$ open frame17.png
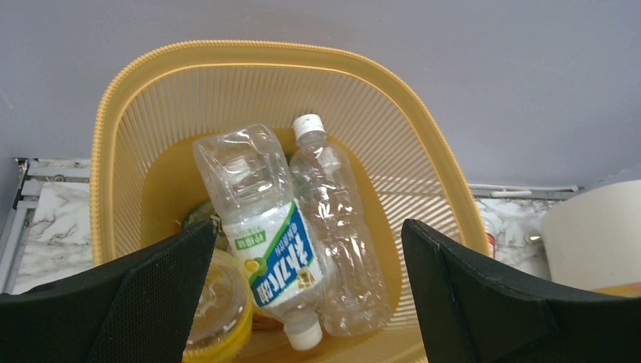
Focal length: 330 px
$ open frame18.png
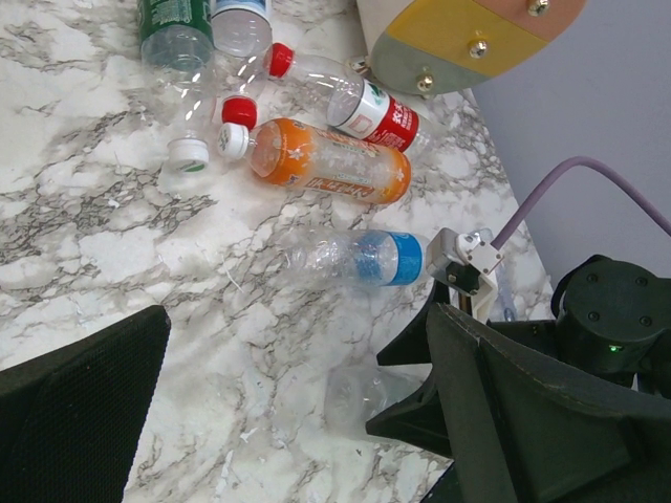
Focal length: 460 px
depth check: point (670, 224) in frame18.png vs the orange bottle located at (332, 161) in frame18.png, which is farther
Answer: Point (670, 224) in frame18.png
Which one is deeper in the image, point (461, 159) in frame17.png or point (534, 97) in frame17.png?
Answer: Point (461, 159) in frame17.png
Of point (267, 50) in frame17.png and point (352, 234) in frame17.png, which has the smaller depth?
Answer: Point (267, 50) in frame17.png
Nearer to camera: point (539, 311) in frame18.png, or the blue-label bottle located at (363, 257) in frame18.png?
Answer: The blue-label bottle located at (363, 257) in frame18.png
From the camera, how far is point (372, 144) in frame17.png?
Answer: 33.9 cm
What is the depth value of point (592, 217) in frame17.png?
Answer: 54.0 cm
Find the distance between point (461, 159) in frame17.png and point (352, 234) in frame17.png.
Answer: 39.6 cm
